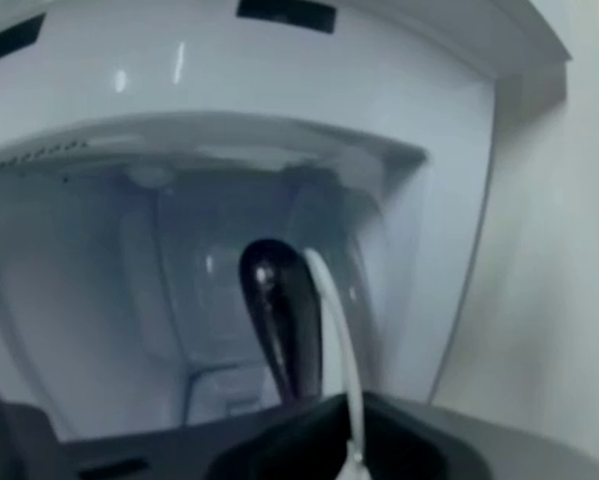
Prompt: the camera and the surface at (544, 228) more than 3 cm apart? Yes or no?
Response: yes

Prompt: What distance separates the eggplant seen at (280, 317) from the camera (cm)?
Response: The depth is 12.9 cm.

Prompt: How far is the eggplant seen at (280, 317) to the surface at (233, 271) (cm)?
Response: I get 20.7 cm.

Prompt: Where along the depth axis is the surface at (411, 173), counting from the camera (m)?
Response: Around 0.079 m.

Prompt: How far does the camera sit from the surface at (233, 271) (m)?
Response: I'd estimate 0.320 m.

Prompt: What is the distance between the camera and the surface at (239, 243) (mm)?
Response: That's 312 mm.

